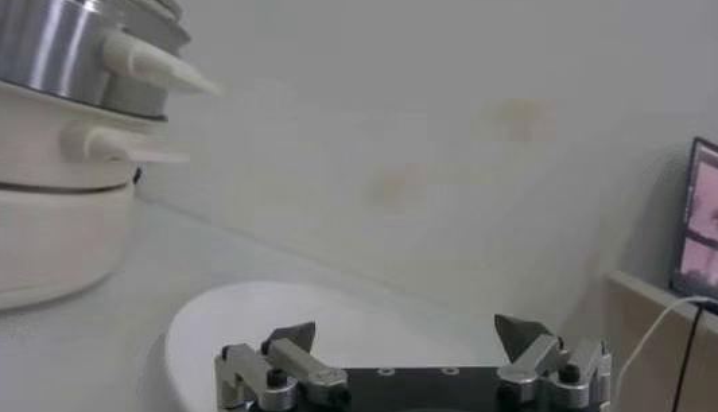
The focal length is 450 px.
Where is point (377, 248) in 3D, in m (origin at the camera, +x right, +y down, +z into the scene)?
(0.031, 0.068, 0.701)

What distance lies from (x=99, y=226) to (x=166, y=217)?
0.299 m

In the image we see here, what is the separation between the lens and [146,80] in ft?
0.973

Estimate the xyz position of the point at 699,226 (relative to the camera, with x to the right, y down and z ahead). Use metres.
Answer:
(0.534, 0.032, 0.655)

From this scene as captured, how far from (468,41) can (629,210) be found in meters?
0.394

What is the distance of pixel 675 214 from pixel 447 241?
1.335 ft

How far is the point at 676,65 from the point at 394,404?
801 mm

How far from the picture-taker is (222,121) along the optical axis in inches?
26.18

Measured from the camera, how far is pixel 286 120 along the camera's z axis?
671mm

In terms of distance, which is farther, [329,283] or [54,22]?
[329,283]

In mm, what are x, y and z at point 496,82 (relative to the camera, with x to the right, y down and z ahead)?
(212, -189, 677)

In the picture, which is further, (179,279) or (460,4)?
(460,4)

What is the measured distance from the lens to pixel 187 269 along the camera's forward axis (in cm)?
48.7

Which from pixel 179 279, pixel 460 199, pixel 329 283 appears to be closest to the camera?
pixel 179 279

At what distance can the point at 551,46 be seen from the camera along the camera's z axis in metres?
0.675

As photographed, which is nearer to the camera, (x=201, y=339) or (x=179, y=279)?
(x=201, y=339)

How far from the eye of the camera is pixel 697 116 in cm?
70.6

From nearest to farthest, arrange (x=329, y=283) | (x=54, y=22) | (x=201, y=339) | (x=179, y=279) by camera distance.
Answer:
(x=54, y=22), (x=201, y=339), (x=179, y=279), (x=329, y=283)

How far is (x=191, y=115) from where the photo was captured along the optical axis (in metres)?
0.663

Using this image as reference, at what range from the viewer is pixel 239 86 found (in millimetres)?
672

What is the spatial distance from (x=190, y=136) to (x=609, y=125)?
2.141ft

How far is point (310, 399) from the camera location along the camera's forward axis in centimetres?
14.7

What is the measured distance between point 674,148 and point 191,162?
775 mm
